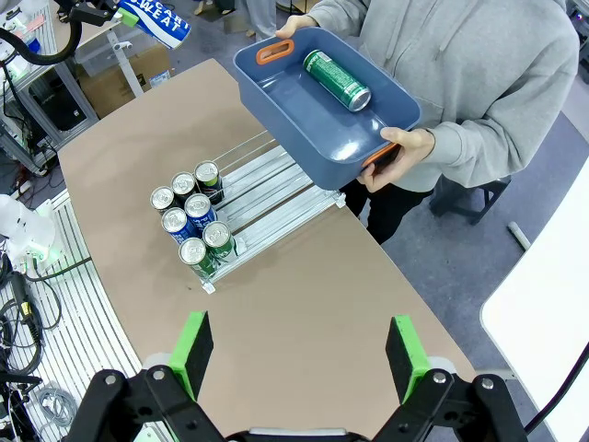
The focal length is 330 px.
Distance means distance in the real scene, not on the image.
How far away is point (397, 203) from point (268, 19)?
175.9cm

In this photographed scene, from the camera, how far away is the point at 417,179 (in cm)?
78.3

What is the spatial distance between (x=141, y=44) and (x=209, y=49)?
25.85 inches

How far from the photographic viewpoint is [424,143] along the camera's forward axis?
1.495 feet

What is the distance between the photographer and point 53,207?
910 millimetres

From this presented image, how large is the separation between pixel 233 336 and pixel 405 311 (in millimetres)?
382

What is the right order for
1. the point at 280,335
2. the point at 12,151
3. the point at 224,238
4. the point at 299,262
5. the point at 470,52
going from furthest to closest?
the point at 12,151 → the point at 299,262 → the point at 280,335 → the point at 224,238 → the point at 470,52

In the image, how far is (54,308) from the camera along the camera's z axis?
79.2 centimetres

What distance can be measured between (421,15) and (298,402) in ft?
2.593

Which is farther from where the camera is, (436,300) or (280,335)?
(436,300)

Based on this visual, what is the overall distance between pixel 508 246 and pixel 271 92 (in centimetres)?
179.6

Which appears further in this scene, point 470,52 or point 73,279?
point 73,279

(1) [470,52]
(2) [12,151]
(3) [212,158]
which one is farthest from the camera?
(2) [12,151]

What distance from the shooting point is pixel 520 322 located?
26.96 inches

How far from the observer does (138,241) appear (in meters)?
0.743

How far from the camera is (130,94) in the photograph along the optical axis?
6.028 feet

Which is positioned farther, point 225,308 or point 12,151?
point 12,151

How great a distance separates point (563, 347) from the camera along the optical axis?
2.149ft

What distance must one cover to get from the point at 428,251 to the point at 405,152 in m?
1.383

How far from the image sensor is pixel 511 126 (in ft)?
1.592

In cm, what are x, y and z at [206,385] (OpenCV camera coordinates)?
(-18.4, 33.1, 63.2)

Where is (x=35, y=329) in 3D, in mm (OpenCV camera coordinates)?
(-779, 302, 747)

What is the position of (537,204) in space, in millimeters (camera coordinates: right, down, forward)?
(1659, -166, 1822)
